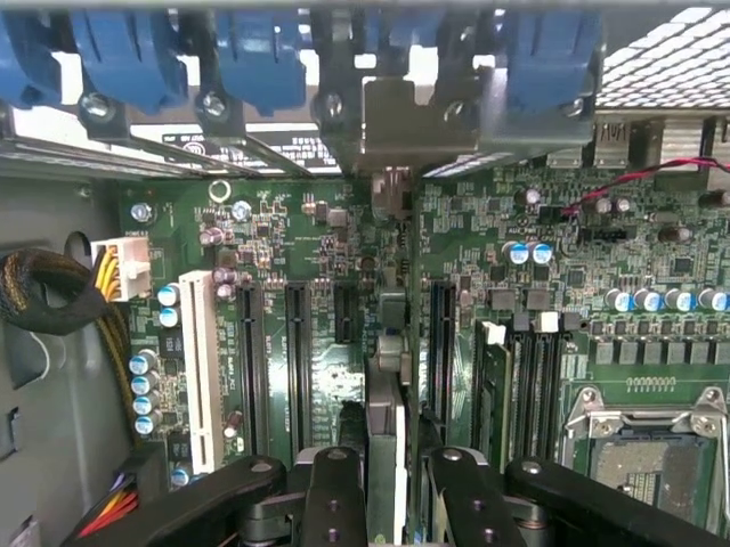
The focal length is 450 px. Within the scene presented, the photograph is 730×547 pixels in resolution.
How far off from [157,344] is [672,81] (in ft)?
0.66

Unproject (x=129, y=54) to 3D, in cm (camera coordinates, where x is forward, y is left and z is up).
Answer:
(6.2, 3.3, 3.2)

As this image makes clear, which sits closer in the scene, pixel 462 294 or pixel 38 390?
pixel 38 390

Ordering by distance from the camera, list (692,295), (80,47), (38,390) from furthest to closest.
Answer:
(692,295) > (38,390) > (80,47)

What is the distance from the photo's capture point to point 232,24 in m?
0.06

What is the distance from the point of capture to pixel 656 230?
18.8cm

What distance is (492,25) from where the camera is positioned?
63 mm

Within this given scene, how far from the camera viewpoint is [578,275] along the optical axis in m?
0.19

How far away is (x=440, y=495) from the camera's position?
0.09 metres

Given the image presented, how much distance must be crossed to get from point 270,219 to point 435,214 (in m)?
0.07

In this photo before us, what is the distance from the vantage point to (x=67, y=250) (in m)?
0.17

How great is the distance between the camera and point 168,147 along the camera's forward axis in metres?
0.10

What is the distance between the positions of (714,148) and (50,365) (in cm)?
24.1

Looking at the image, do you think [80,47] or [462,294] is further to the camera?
[462,294]

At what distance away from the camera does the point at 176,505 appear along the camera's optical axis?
0.08 meters

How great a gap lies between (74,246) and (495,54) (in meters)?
0.17

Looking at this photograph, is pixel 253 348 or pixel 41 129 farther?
pixel 253 348

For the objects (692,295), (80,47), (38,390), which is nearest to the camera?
(80,47)

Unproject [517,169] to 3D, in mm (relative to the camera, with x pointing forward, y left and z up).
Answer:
(182, -62, 45)

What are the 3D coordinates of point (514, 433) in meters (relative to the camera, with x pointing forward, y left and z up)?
(0.201, -0.068, -0.070)

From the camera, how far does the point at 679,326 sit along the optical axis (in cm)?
19.4

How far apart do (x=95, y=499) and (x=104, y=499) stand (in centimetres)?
1.2

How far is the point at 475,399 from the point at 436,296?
1.95 inches
